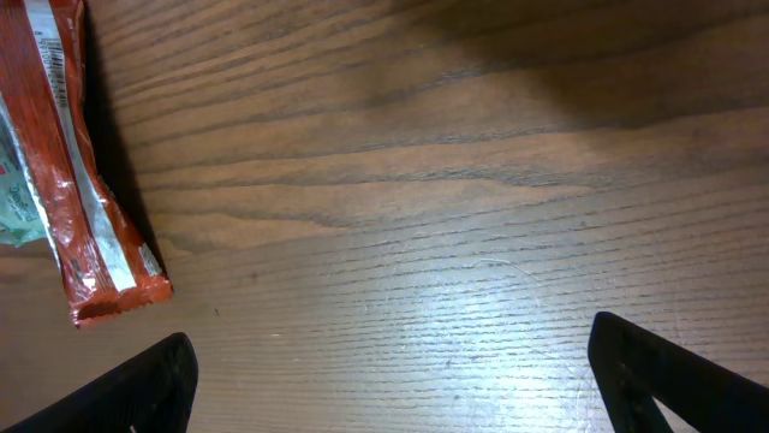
How long is a straight line from the fingertips to the orange wrapper near x=115, y=280, in millimeters? Reply in plain English.
Estimated at 178 mm.
hmm, the pale green packet near x=22, y=229... left of my hand or right? Reply in plain English.
left
Tell me how much farther the gripper must advance to line up with the pale green packet near x=22, y=229. In millimeters, please. Reply in plain English.
111 mm in the pointing direction.
